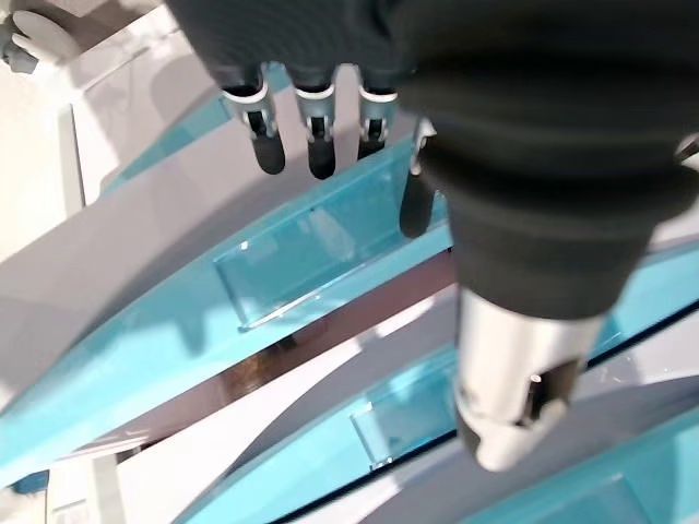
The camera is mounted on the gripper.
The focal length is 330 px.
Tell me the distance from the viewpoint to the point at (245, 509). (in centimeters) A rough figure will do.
around 14 centimeters
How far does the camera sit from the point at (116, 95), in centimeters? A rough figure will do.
around 31 centimeters
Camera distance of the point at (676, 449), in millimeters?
around 111 millimeters
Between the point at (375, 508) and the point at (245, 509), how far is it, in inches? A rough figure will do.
around 2 inches
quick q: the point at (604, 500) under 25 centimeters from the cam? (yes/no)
yes
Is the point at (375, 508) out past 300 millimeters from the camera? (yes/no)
no
